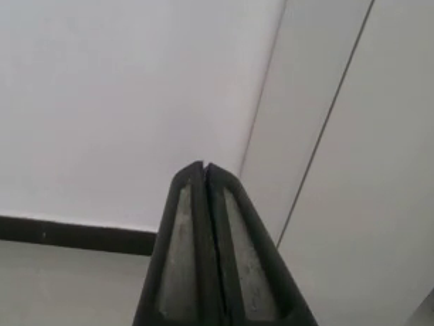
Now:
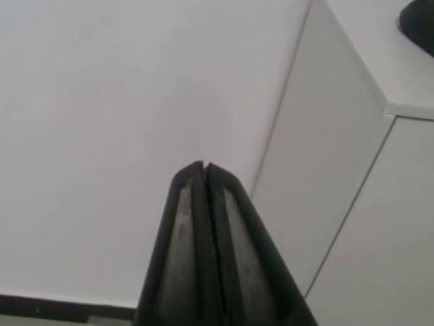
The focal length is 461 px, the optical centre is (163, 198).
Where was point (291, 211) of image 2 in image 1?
[301, 71]
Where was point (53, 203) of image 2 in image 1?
[62, 108]
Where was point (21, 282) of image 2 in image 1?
[29, 203]
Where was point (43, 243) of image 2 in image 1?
[51, 155]
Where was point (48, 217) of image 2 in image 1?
[57, 124]
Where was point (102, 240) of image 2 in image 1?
[111, 150]
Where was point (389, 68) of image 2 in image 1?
out of view
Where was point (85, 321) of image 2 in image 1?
[92, 246]
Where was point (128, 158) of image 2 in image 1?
[137, 53]
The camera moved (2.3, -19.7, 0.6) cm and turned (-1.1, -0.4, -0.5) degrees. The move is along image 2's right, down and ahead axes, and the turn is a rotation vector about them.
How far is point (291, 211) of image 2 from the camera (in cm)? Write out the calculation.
Match in image 1: (301, 71)
Lens distortion: small
Corrected for the turn = (301, 71) rotated by (1.1, 0.4, 0.5) degrees = (306, 62)
Shift in y = 62 - 211 = -149 px
Pixels from centre = 62 - 198 = -136 px
Depth = (focal length × move down - pixels from centre × move ahead) / shift = (461 × (-19.7) - (-136) × 0.6) / (-149) = (-9081.7 - (-81.6)) / (-149) = -9000.1 / (-149) = 60.4 cm
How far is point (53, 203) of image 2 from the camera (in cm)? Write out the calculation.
Match in image 1: (62, 108)
Lens distortion: small
Corrected for the turn = (62, 108) rotated by (1.1, 0.4, 0.5) degrees = (66, 98)
Shift in y = 98 - 203 = -105 px
Pixels from centre = 98 - 198 = -100 px
Depth = (focal length × move down - pixels from centre × move ahead) / shift = (461 × (-19.7) - (-100) × 0.6) / (-105) = (-9081.7 - (-60)) / (-105) = -9021.7 / (-105) = 85.9 cm
